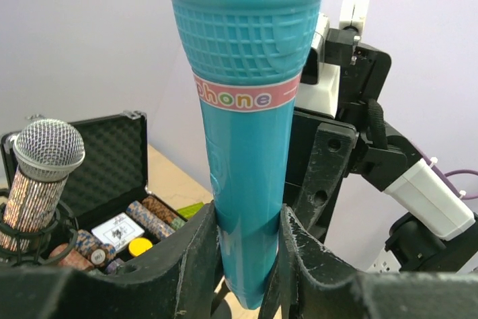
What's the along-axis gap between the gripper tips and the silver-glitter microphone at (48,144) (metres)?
Around 0.093 m forward.

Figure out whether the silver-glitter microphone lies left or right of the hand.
Left!

